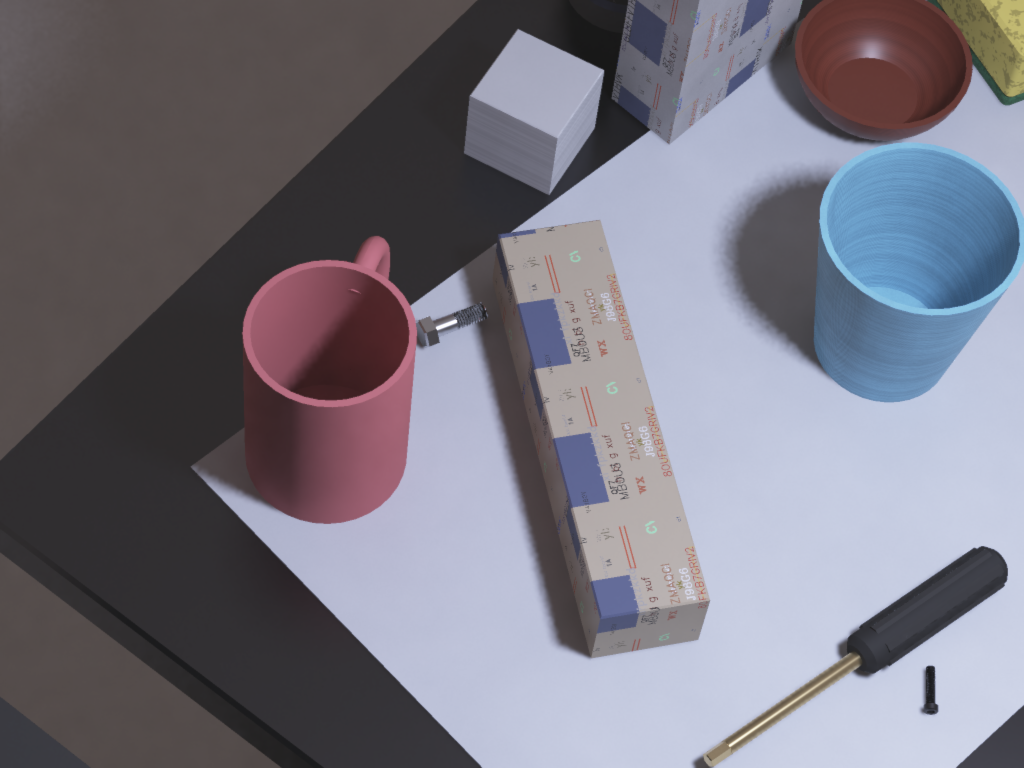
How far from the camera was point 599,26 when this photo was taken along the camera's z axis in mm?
1291

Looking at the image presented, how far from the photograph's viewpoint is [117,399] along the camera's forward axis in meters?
1.166

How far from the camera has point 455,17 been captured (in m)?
2.282

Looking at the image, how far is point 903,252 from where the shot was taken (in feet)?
3.941

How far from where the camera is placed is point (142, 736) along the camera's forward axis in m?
1.924

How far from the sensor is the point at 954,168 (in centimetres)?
115.6

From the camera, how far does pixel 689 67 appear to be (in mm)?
1211

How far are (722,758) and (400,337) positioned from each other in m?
0.214

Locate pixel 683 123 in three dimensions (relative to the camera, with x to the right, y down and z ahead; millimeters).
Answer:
(79, -120, 1252)

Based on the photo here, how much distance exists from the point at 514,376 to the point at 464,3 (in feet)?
3.776

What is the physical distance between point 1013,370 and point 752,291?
4.77 inches

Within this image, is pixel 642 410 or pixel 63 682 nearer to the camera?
pixel 642 410

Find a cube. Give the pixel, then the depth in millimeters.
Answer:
(533,111), 1207 millimeters

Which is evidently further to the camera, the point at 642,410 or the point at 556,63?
the point at 556,63

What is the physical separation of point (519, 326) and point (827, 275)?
133 mm

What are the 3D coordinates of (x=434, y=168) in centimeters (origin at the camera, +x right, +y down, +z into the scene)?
(-3.6, -9.9, 124.2)

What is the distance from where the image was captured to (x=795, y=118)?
127.1 cm
